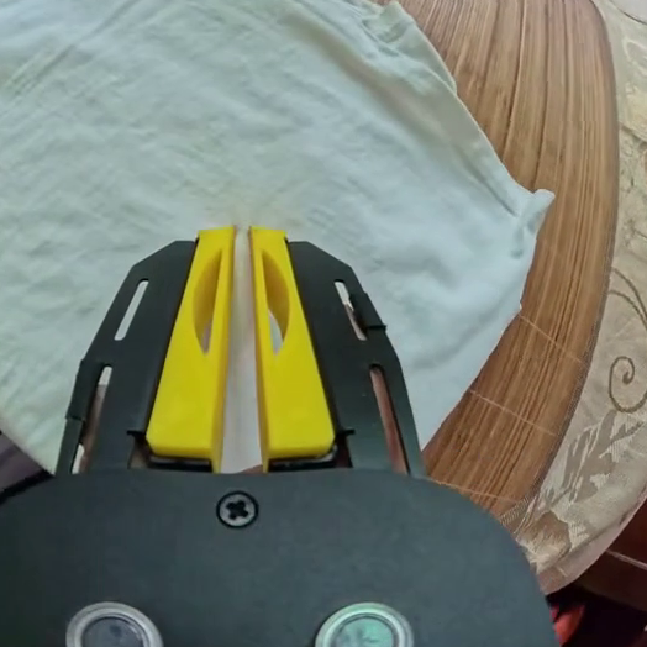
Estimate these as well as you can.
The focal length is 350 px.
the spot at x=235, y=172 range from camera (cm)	16
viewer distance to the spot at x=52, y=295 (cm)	14
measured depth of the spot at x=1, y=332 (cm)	13
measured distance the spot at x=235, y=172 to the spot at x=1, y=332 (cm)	16
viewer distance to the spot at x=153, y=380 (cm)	7
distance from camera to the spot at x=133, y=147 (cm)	14
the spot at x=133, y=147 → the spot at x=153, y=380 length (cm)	14
